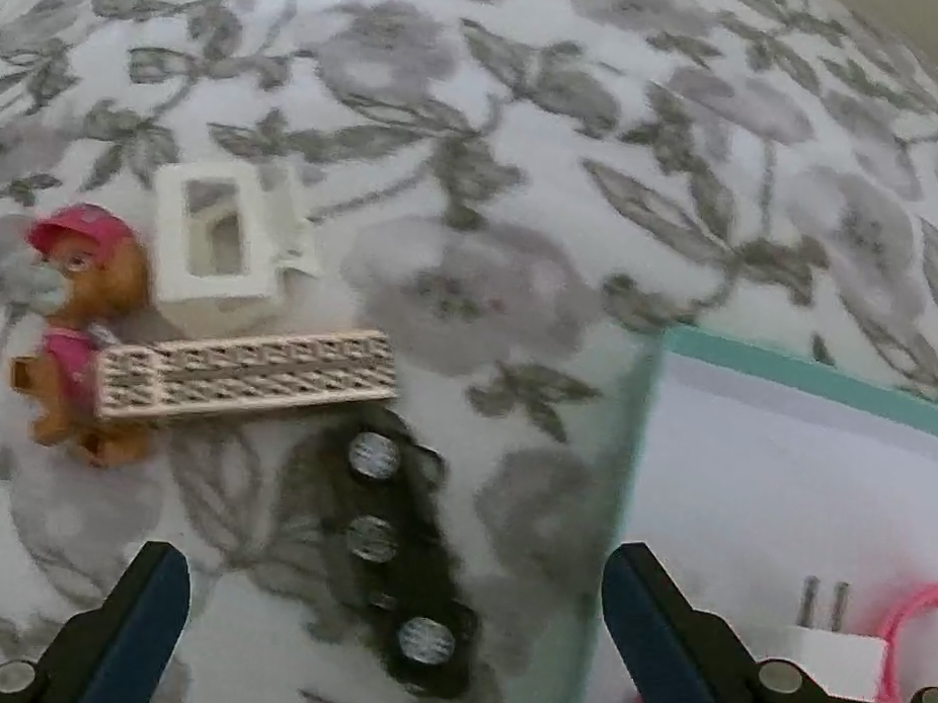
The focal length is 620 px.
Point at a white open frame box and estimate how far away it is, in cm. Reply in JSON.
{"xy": [222, 243], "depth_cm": 18.1}
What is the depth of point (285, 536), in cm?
16.9
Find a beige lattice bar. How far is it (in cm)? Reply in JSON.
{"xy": [251, 373], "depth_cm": 16.0}
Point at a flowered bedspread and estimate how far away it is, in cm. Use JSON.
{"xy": [494, 26], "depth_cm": 23.5}
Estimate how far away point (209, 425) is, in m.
0.180
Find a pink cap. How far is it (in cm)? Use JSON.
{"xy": [85, 226], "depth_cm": 16.8}
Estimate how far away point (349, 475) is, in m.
0.145
